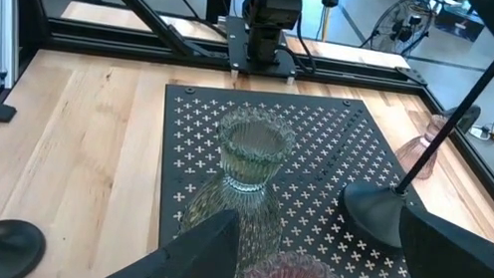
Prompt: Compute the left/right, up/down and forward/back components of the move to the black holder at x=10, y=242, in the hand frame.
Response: Left by 267mm, down by 114mm and forward by 152mm

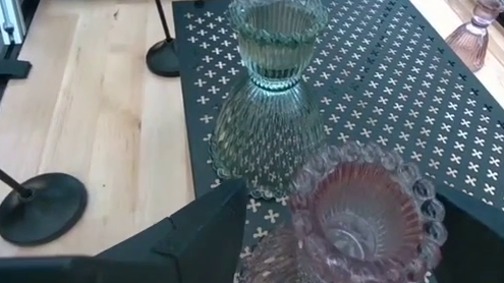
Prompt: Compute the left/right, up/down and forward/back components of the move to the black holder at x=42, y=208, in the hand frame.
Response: Left by 234mm, down by 105mm and forward by 145mm

